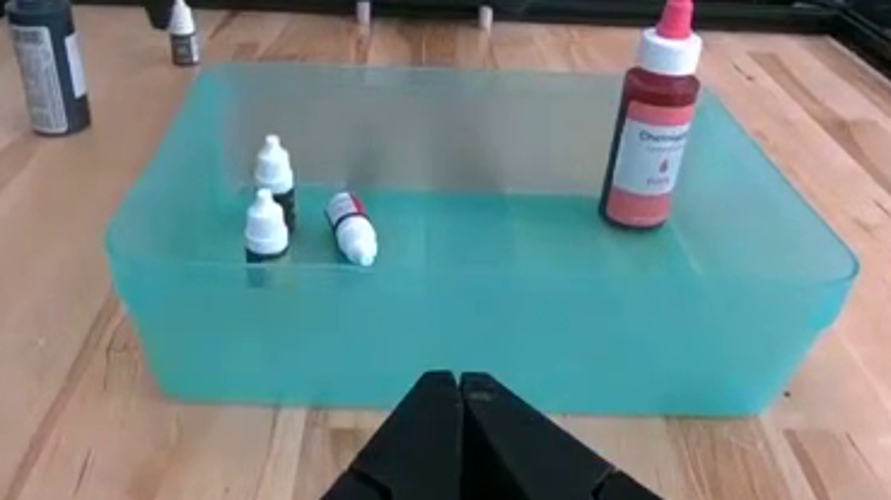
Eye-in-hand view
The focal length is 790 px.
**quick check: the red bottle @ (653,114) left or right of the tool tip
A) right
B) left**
A)

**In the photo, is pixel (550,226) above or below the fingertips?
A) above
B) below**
A)

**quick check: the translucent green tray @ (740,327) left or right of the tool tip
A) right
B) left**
A)

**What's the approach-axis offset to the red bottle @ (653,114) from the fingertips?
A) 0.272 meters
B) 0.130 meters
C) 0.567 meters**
A)

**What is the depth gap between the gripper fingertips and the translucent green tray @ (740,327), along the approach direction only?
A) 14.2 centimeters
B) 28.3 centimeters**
A)

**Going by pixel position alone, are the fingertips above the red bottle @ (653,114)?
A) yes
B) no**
B)

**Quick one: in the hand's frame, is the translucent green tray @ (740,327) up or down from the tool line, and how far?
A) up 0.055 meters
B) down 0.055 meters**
B)

